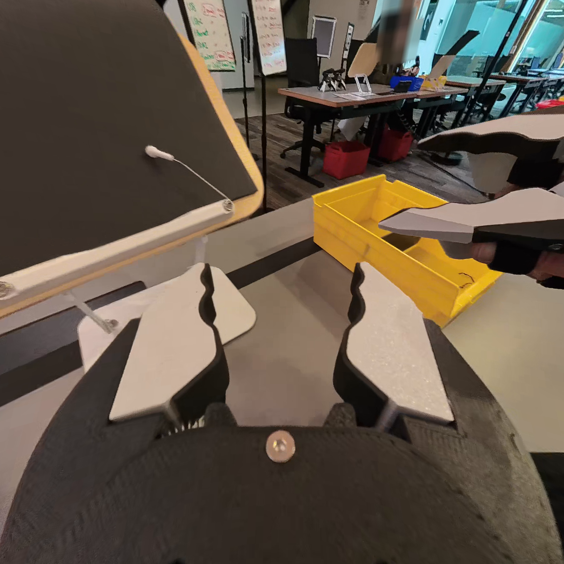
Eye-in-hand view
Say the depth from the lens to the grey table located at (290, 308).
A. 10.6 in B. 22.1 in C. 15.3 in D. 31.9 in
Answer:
C
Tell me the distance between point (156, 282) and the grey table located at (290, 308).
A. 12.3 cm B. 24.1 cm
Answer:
B
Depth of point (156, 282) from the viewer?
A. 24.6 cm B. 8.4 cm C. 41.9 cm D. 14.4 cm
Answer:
C
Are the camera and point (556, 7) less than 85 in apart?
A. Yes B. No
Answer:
B
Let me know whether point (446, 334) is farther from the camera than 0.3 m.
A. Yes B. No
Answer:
A
